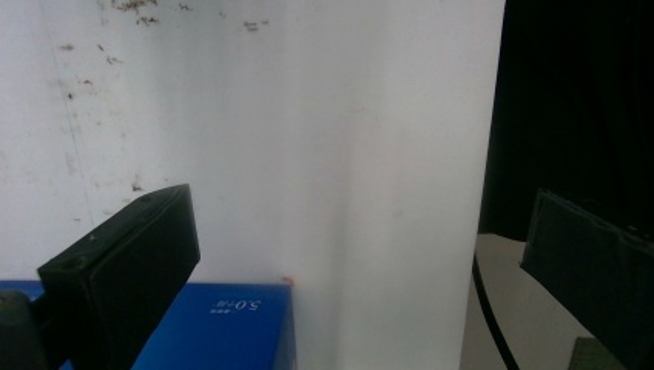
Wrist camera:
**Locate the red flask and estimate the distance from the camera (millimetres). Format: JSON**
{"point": null, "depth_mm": null}

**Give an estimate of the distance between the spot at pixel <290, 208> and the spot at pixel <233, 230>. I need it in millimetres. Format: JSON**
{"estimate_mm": 48}

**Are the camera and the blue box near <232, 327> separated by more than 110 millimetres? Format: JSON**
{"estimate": true}

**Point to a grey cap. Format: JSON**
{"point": null}

